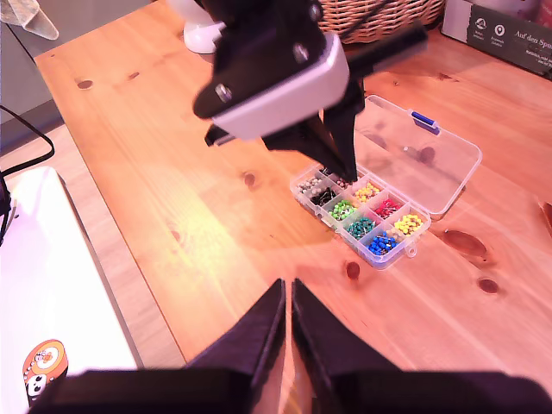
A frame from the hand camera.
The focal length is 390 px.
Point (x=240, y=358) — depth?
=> Approximately 8.2 cm.
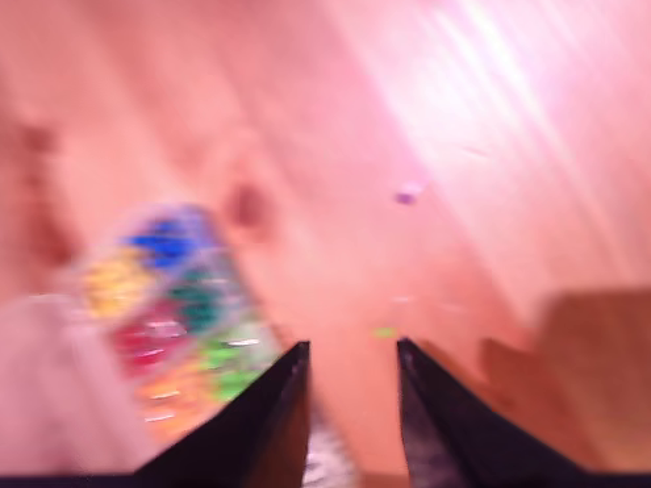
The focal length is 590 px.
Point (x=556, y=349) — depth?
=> Approximately 17.8 cm.
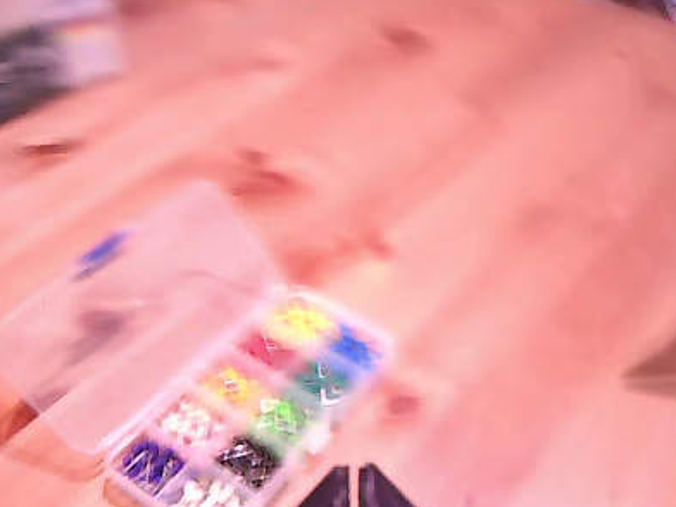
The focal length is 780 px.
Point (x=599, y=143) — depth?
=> Approximately 47.3 cm.
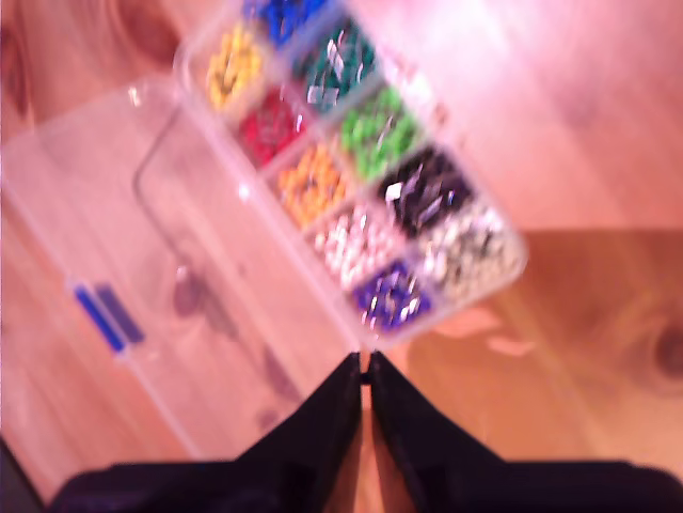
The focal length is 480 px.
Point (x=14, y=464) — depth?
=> Approximately 27.8 cm.
